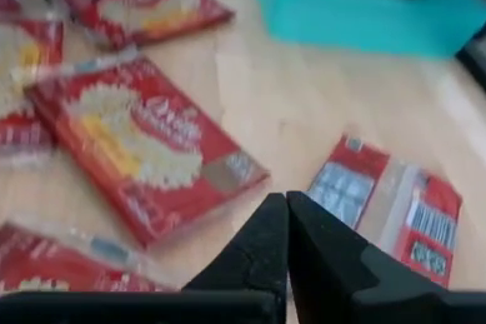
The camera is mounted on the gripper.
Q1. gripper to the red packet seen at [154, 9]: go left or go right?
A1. left

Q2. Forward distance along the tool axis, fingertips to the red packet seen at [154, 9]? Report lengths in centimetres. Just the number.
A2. 33.6

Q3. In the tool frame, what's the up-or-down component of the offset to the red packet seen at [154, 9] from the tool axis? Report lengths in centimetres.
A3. up: 3.5

